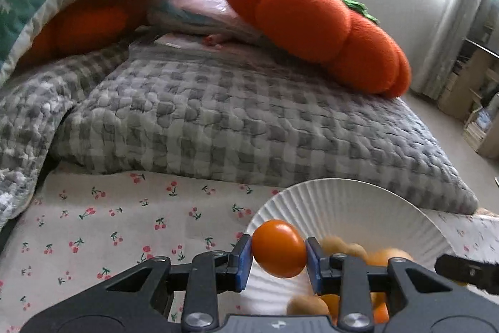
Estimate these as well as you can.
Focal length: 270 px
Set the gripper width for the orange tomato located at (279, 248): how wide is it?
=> 3 cm
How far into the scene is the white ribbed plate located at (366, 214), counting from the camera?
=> 25 cm
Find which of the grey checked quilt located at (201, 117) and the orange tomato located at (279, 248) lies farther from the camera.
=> The grey checked quilt
